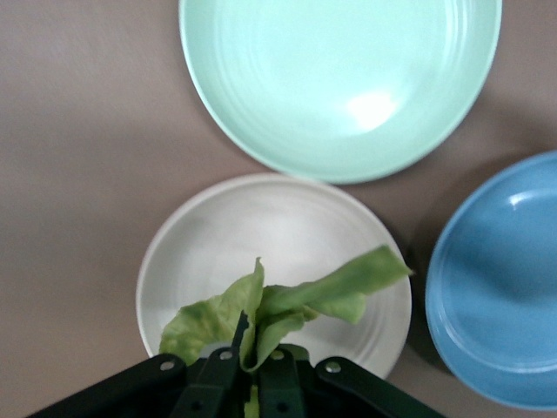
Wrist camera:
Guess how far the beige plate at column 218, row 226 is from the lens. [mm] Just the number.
252
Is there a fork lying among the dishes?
No, there's no fork.
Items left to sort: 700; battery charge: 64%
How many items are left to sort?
There are 700 items left to sort.
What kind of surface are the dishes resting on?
A plain brownish-grey surface
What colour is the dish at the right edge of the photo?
The dish at the right edge is blue.
